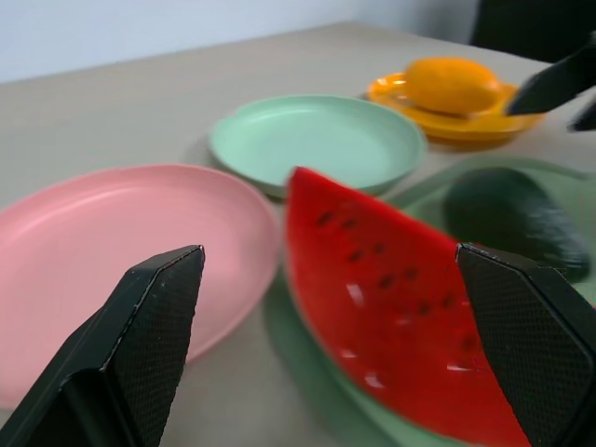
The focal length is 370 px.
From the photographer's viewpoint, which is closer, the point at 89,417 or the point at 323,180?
the point at 89,417

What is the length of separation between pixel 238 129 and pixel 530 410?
35.4cm

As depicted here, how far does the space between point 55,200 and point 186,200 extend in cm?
9.6

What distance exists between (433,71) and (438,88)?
2.0 cm

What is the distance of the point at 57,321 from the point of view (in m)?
0.20

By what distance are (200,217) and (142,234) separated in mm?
41

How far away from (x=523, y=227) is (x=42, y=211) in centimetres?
31.5

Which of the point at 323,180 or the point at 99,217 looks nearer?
the point at 323,180

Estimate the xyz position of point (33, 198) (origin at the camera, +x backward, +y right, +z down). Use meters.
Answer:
(-0.261, -0.190, -0.019)

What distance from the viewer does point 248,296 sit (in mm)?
203

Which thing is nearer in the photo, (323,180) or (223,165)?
(323,180)

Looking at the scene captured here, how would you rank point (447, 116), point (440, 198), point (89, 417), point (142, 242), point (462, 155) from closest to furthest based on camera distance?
point (89, 417)
point (142, 242)
point (440, 198)
point (462, 155)
point (447, 116)

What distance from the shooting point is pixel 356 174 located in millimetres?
315

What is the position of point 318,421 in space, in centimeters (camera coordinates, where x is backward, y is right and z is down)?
(-15.7, 0.9, 8.4)

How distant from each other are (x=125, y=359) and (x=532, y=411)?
7.5cm

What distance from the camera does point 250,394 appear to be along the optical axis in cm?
16.7

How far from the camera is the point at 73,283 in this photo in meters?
0.22

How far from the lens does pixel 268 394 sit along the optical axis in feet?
0.55

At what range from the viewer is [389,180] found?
28.1 cm

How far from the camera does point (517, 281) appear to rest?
7.3 centimetres

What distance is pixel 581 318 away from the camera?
63mm

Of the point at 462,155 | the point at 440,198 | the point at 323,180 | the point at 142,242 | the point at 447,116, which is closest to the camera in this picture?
the point at 323,180

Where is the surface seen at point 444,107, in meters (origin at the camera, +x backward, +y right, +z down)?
(-0.408, 0.163, -0.131)
